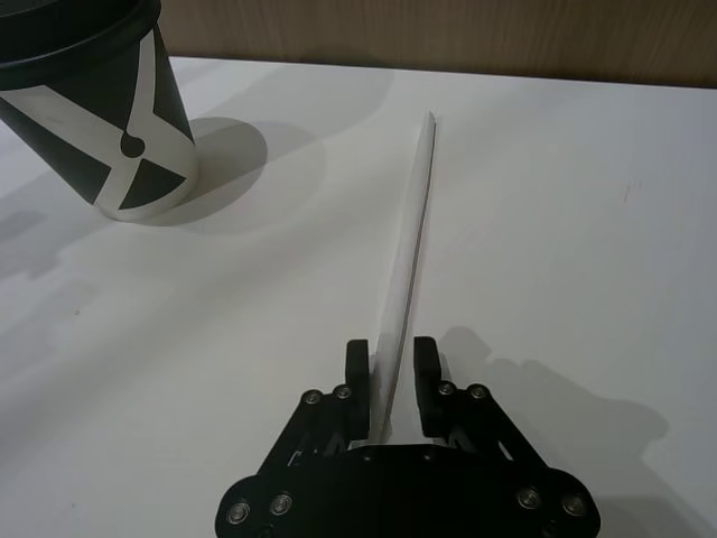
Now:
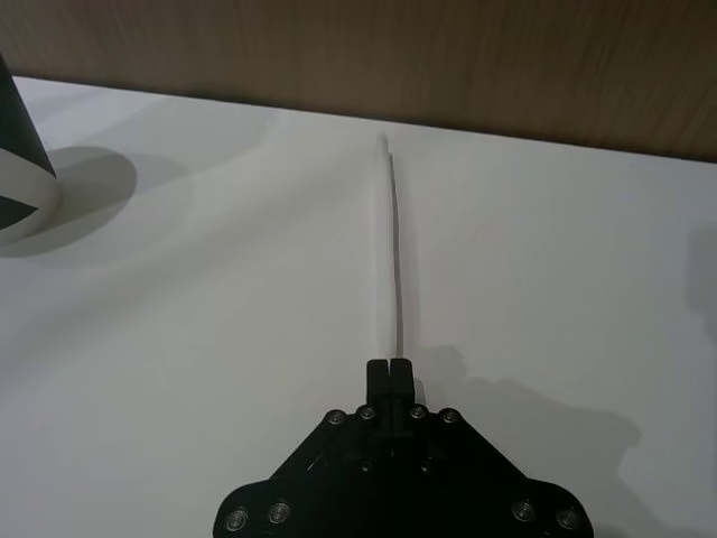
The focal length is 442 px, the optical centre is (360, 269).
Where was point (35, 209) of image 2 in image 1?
[184, 178]
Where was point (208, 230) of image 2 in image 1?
[345, 196]
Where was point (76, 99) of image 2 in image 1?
[197, 71]
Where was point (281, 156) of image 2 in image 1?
[408, 119]
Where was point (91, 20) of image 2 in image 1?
out of view
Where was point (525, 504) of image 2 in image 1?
on the gripper
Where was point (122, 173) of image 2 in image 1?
[252, 142]
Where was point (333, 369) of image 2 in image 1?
[493, 338]
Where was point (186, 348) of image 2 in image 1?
[340, 314]
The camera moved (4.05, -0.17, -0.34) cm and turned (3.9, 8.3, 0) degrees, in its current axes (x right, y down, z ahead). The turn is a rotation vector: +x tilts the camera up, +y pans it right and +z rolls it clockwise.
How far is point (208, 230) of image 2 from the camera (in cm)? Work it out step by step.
In image 1: (345, 196)
Lens distortion: small
Corrected for the turn = (345, 196) rotated by (-3.9, -8.3, 0) degrees = (281, 226)
Shift in x = 281 - 208 = 73 px
Pixels from centre = 281 - 360 = -79 px
Depth = (focal length · move right - pixels from centre · move ahead) / shift = (442 · 4.05 - (-79) · (-0.34)) / 73 = (1790.1 - 26.86) / 73 = 1763.24 / 73 = 24.2 cm
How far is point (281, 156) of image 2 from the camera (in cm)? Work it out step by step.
In image 1: (408, 119)
Lens distortion: small
Corrected for the turn = (408, 119) rotated by (-3.9, -8.3, 0) degrees = (343, 153)
Shift in x = 343 - 281 = 62 px
Pixels from centre = 343 - 360 = -17 px
Depth = (focal length · move right - pixels from centre · move ahead) / shift = (442 · 4.05 - (-17) · (-0.34)) / 62 = (1790.1 - 5.78) / 62 = 1784.32 / 62 = 28.8 cm
